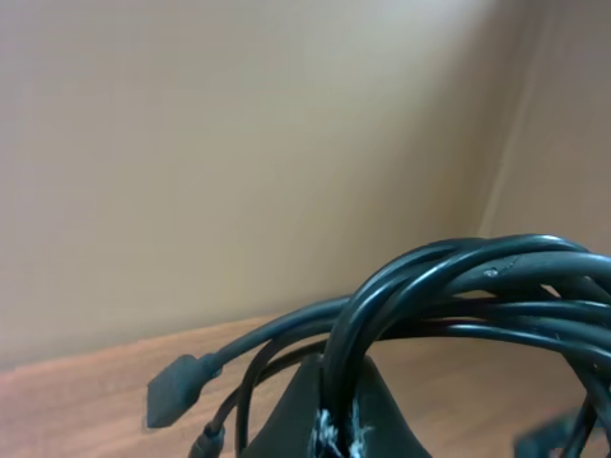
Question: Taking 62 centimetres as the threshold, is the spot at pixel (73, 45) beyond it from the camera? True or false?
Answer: false

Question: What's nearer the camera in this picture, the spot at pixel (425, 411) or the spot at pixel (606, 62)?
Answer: the spot at pixel (425, 411)

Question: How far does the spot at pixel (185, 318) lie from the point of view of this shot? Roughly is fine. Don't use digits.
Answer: sixty-seven centimetres

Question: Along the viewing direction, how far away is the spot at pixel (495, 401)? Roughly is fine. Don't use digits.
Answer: fifty-eight centimetres

